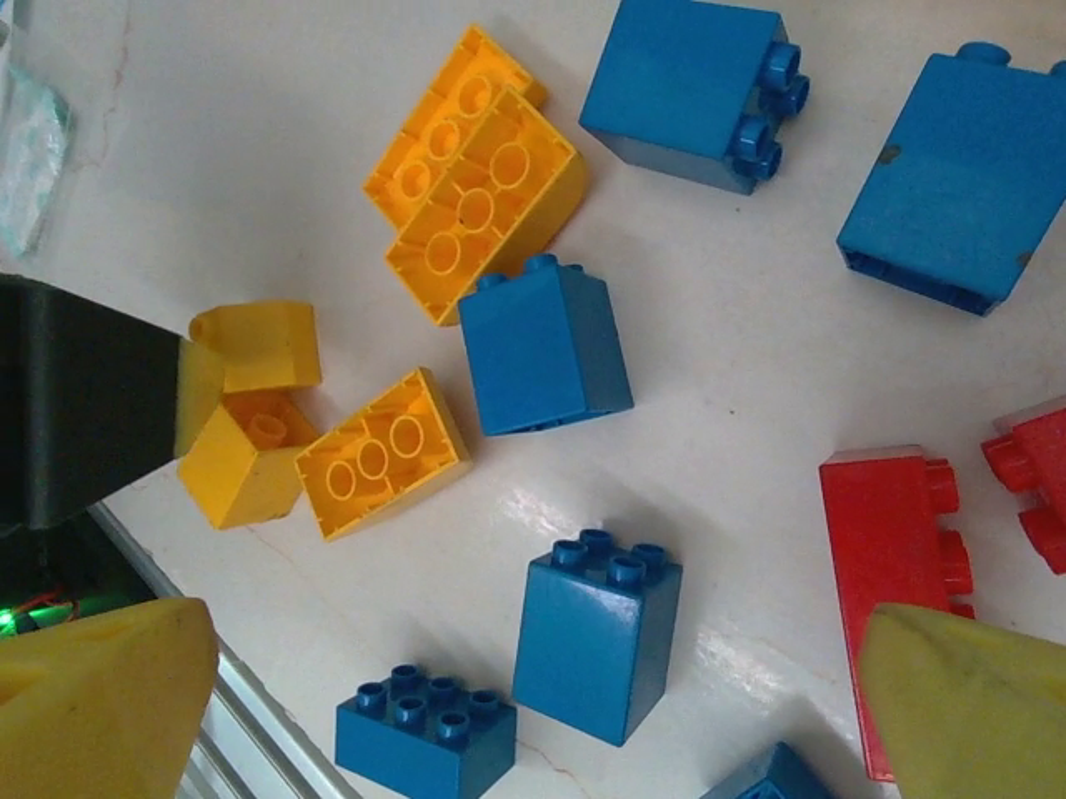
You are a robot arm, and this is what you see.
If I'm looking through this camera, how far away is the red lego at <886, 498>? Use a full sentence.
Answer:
The scene depth at the red lego at <886, 498> is 127 mm.
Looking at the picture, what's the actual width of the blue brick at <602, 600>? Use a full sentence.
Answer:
The breadth of the blue brick at <602, 600> is about 41 mm.
